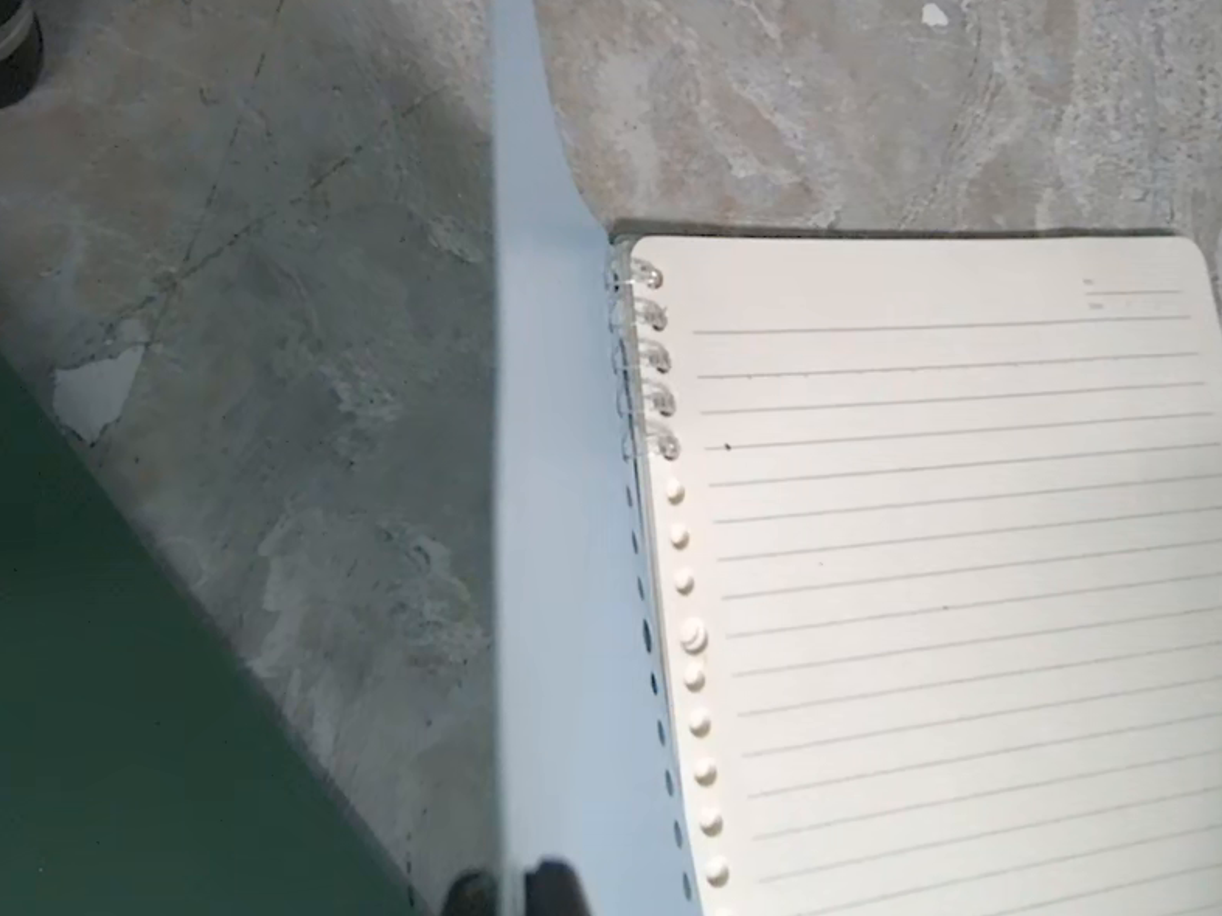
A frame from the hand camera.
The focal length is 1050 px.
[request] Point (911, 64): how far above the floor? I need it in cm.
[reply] 0.0 cm.
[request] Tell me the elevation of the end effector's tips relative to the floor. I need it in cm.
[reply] 12.6 cm.
